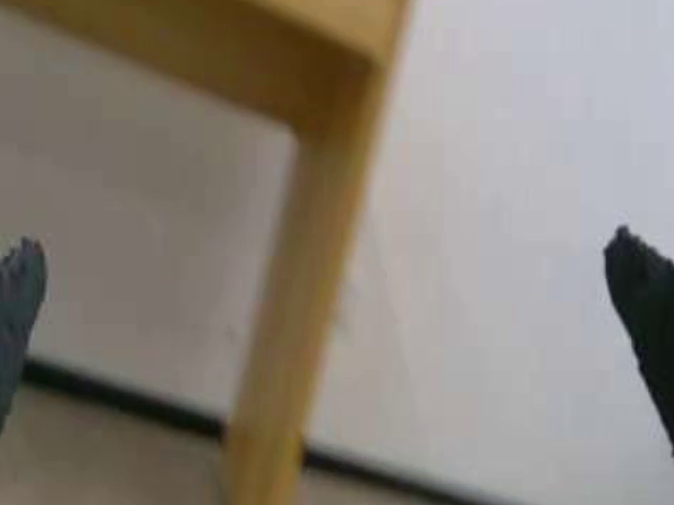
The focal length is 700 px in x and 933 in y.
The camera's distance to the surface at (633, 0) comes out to 1.73 m.
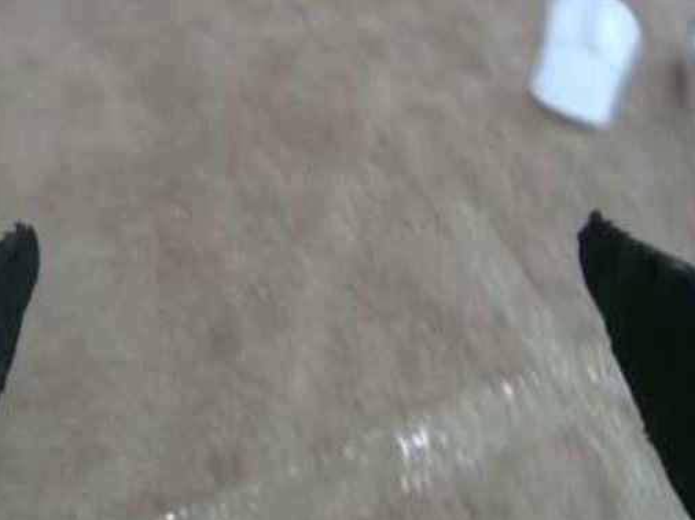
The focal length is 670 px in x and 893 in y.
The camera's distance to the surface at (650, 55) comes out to 0.81 m.
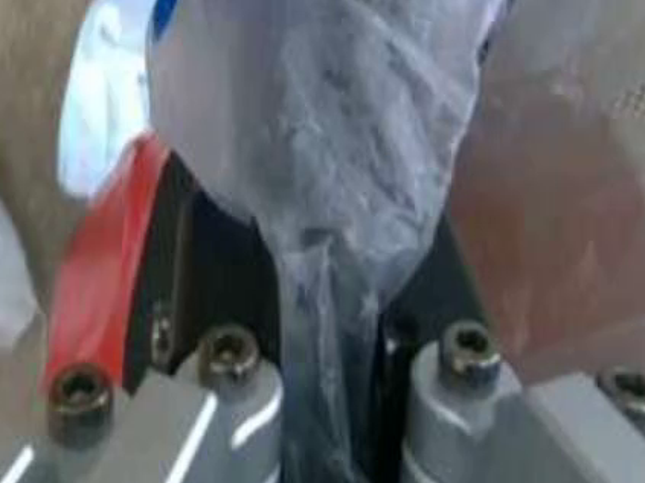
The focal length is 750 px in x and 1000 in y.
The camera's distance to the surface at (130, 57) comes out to 0.42 m.
